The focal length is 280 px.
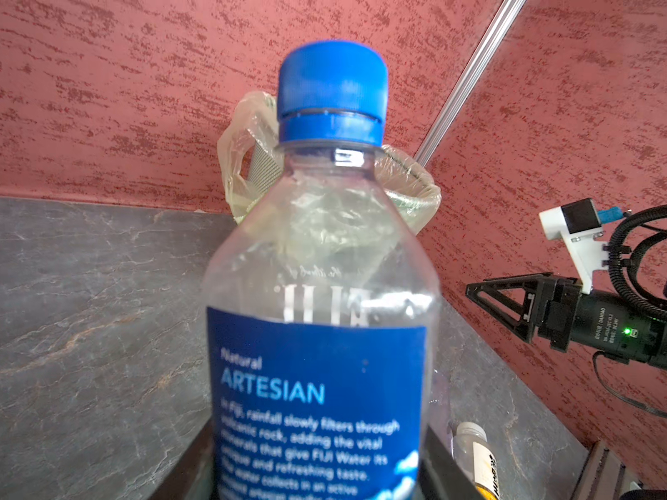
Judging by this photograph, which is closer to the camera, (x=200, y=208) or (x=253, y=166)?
(x=253, y=166)

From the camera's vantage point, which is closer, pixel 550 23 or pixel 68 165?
pixel 68 165

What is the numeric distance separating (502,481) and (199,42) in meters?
0.797

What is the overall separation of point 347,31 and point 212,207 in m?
0.444

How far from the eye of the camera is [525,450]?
0.521m

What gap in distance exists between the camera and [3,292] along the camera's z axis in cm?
30.9

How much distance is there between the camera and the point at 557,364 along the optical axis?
68.9cm

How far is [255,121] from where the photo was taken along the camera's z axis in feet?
0.864

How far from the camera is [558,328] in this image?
1.004 ft

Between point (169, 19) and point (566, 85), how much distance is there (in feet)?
2.680

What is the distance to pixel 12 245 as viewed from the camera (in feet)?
1.161

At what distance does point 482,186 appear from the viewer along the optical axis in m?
0.806

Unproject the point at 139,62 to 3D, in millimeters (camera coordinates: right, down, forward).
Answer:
(-301, -272, 412)

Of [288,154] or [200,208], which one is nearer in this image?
[288,154]

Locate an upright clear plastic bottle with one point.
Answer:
(323, 303)

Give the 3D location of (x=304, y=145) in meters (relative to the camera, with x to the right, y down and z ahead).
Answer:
(-0.008, -0.024, 0.070)

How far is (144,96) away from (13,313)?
1.127 feet

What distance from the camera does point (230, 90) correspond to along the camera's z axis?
19.98 inches
